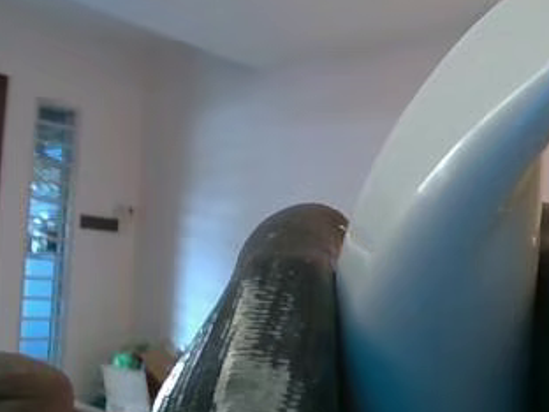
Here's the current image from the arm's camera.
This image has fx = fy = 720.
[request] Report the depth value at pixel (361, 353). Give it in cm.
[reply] 6.8cm
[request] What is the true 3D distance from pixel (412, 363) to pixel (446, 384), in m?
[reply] 0.004m
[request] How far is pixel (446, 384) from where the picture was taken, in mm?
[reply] 65mm
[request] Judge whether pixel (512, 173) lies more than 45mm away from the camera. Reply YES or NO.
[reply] YES
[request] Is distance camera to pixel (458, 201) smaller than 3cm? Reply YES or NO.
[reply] NO
